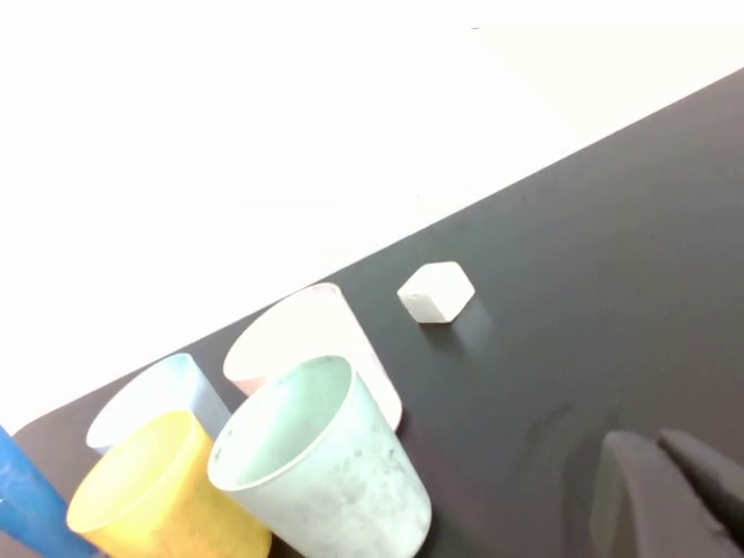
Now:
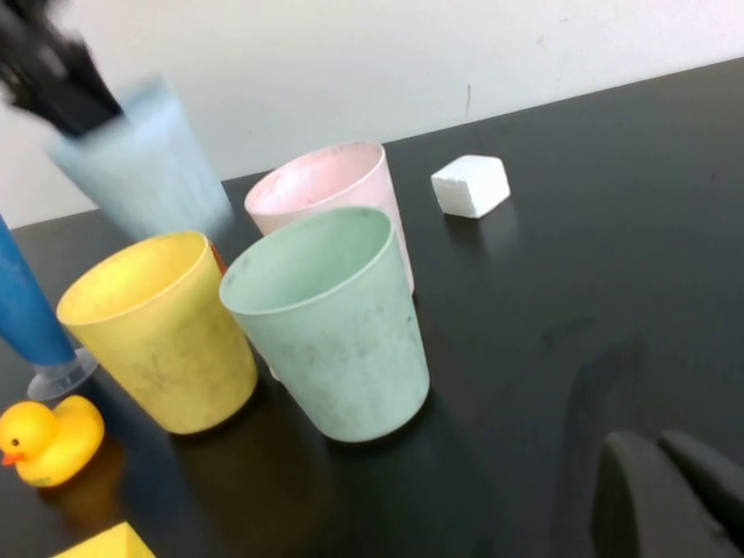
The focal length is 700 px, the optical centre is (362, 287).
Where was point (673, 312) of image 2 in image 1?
[641, 381]
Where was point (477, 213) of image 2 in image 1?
[446, 318]
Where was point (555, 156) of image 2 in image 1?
[507, 245]
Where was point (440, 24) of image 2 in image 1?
[376, 147]
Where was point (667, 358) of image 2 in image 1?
[645, 431]
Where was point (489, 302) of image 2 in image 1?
[473, 407]
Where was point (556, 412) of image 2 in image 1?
[553, 510]
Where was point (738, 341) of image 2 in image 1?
[706, 398]
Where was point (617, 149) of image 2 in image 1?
[561, 226]
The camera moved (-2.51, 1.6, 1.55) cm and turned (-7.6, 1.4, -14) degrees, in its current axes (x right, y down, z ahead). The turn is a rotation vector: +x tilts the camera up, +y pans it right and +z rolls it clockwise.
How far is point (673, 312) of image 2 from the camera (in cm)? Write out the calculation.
Same point in image 1: (641, 381)
Lens distortion: small
With the camera's turn undone = (641, 381) rotated by (7.6, -1.4, 14) degrees = (598, 349)
Disparity in x = 598 - 673 = -75 px
Pixels from centre = 598 - 362 = 236 px
Depth = (focal length * move right - pixels from centre * move ahead) / disparity = (700 * (-2.51) - 236 * 1.55) / (-75) = (-1757 - 365.8) / (-75) = -2122.8 / (-75) = 28.3 cm
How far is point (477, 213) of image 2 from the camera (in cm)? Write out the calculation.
Same point in image 1: (446, 318)
Lens distortion: small
With the camera's turn undone = (446, 318) rotated by (7.6, -1.4, 14) degrees = (430, 243)
Disparity in x = 430 - 477 = -47 px
Pixels from centre = 430 - 362 = 68 px
Depth = (focal length * move right - pixels from centre * move ahead) / disparity = (700 * (-2.51) - 68 * 1.55) / (-47) = (-1757 - 105.4) / (-47) = -1862.4 / (-47) = 39.6 cm
